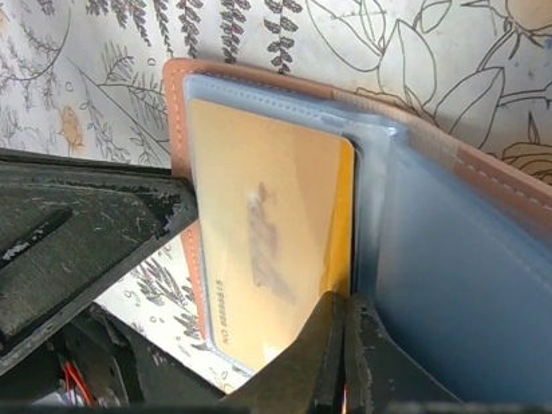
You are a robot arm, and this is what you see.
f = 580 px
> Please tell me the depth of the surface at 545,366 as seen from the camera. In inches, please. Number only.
3.6
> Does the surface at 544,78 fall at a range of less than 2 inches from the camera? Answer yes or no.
No.
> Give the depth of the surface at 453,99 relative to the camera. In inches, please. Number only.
4.5
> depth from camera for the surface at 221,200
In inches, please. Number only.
6.5
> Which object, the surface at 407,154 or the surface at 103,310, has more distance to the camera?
surface at 103,310
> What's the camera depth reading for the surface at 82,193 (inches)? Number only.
6.6
